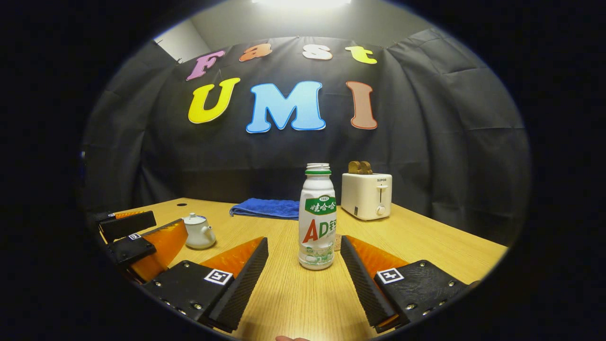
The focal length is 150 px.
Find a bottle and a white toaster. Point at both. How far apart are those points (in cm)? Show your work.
Bottle: at (318, 201), depth ≈ 20.5 cm
White toaster: at (367, 187), depth ≈ 43.0 cm
Difference across the image ≈ 17.2 cm
Depth difference = 43.0 - 20.5 = 22.5 cm
Distance = √(difference across the image² + depth difference²) = √(17.2² + 22.5²) = 28.3 cm
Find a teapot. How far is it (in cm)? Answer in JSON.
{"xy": [200, 235], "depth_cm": 24.1}
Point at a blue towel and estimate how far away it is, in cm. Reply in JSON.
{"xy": [255, 207], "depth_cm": 52.7}
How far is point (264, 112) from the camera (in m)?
0.624
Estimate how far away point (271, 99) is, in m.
0.619
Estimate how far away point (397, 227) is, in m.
0.358
